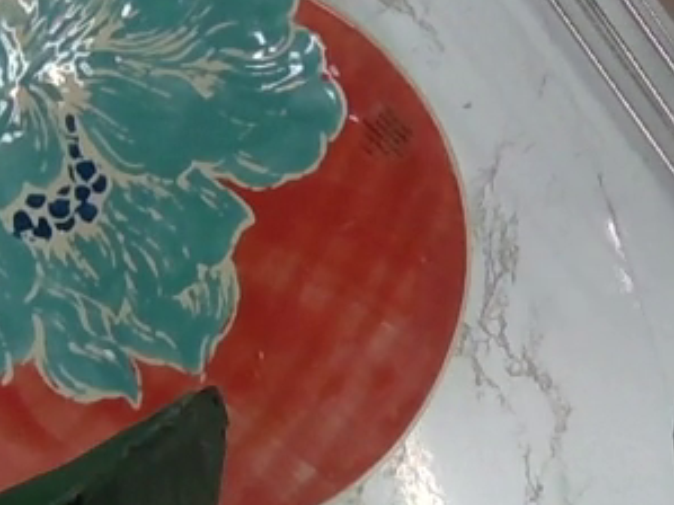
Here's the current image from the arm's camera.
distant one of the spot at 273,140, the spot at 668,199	The spot at 668,199
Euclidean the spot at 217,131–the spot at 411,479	16.0 centimetres
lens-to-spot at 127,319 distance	33.6 centimetres
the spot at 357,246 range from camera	35.6 centimetres
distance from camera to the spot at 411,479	36.5 centimetres
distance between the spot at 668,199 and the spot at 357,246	16.2 centimetres
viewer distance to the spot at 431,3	39.2 centimetres
